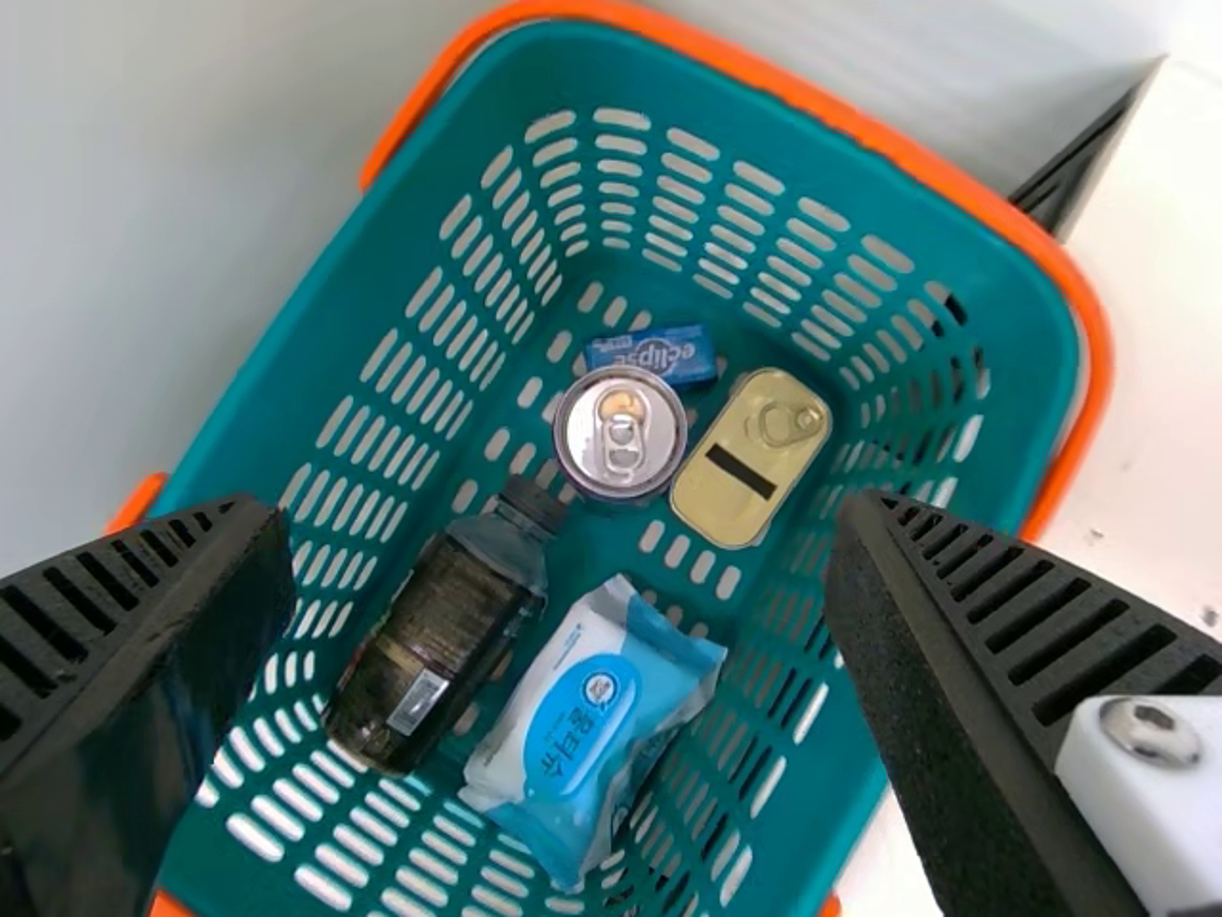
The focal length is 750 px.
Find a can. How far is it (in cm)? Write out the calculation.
Location: (621, 425)
Opposite edges: (620, 367), (620, 501)
Apparent span = 501 − 367 = 134 px
Actual span ≈ 5.5 cm
Depth = focal length × actual span / apparent span = 750 × 5.5 / 134 = 30.8 cm
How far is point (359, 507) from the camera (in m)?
0.37
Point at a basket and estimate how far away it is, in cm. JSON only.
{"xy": [596, 170], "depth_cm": 37.6}
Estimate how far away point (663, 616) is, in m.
0.44
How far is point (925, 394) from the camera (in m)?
0.36
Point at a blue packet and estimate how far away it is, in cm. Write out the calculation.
Location: (680, 354)
Opposite edges: (588, 367), (715, 352)
Apparent span = √((715 − 588)² + (367 − 352)²) = 128 px
Actual span ≈ 7.5 cm
Depth = focal length × actual span / apparent span = 750 × 7.5 / 128 = 43.9 cm
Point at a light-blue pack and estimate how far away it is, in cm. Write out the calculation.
Location: (617, 679)
Opposite edges: (517, 838), (663, 619)
Apparent span = √((663 − 517)² + (838 − 619)²) = 263 px
Actual span ≈ 13.6 cm
Depth = focal length × actual span / apparent span = 750 × 13.6 / 263 = 38.8 cm
